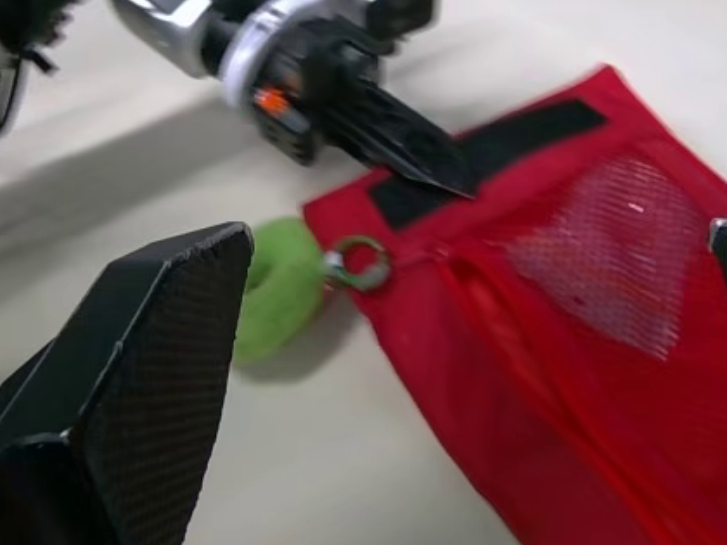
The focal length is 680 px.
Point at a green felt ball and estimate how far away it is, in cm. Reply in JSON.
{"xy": [286, 286], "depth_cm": 27.8}
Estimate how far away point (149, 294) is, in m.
0.070
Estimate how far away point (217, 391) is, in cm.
8.4
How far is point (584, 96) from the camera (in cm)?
34.1
